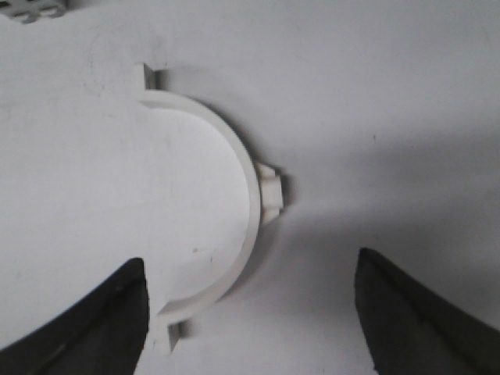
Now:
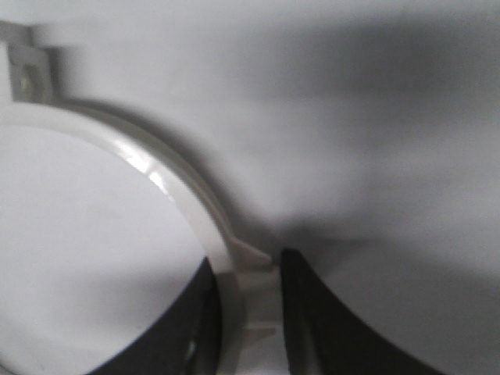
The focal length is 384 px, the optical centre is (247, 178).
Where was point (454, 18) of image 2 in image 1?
out of view
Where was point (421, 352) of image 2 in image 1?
out of view
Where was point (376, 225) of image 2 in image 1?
out of view
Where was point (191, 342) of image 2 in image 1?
on the gripper
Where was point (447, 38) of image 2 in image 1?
out of view
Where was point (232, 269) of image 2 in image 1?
on the gripper
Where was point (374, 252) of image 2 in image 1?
out of view
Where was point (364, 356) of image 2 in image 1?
on the gripper
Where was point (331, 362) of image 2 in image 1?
on the gripper
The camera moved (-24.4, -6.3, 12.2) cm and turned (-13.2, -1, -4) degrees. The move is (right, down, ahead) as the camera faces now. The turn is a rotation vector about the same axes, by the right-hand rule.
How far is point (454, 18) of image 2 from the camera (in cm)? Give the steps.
Match in image 1: out of view, so can't triangulate
Depth ≈ 10.6 cm
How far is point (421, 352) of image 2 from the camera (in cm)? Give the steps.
Match in image 1: out of view, so can't triangulate
Depth ≈ 12.6 cm
